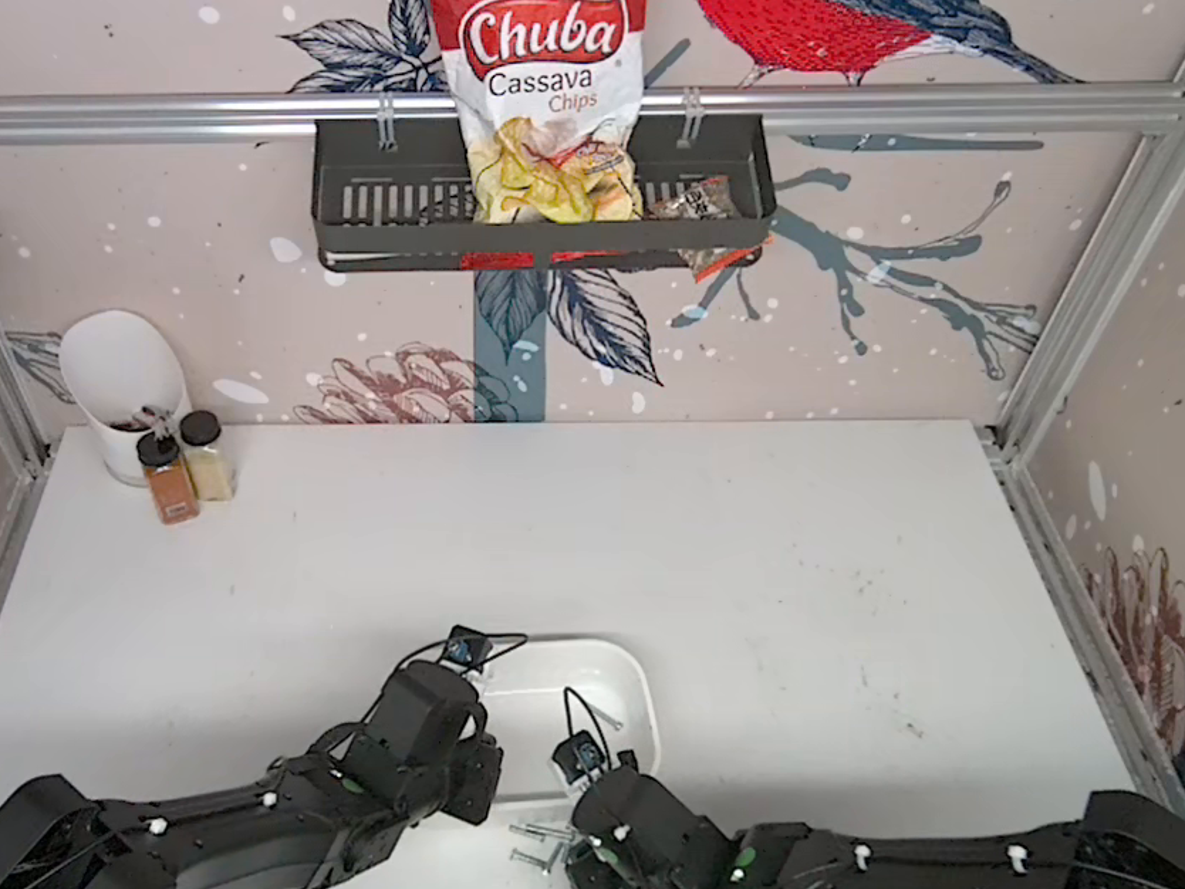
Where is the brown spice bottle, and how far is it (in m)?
(175, 496), 1.129 m
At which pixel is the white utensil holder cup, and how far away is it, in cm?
(121, 369), 112.9 cm
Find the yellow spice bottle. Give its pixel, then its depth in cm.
(205, 452), 112.1 cm
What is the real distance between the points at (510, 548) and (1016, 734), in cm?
53.1
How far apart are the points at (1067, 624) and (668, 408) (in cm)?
49.1
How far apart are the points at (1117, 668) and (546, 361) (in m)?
0.70
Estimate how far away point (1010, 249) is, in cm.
111.3
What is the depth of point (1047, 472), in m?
1.25
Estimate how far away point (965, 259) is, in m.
1.13
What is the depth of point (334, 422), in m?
1.27
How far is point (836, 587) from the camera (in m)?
1.10
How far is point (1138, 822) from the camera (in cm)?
49.2
